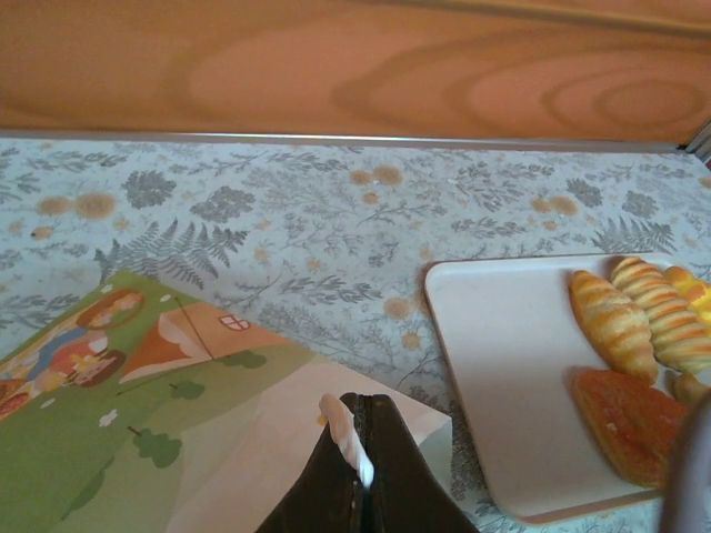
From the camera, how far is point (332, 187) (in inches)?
22.00

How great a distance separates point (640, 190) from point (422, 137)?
0.355 metres

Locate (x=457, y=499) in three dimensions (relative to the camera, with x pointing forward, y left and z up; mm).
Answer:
(362, -85, -197)

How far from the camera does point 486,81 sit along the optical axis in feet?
2.079

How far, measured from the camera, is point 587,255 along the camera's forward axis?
0.561 metres

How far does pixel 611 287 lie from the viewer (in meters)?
0.489

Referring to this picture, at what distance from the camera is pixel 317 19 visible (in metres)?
0.518

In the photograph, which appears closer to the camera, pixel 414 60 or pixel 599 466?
pixel 599 466

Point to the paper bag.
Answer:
[167, 444]

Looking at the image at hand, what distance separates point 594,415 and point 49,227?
22.85 inches

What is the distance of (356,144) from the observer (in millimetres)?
622

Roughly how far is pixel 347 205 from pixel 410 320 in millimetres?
171

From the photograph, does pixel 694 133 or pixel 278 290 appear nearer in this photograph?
pixel 278 290

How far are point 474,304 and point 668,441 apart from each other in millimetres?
210

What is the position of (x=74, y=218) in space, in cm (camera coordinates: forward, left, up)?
(46.1, 30.2, 5.1)

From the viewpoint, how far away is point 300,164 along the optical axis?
574 millimetres

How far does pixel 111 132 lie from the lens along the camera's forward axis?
562 millimetres

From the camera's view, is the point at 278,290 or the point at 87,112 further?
the point at 87,112
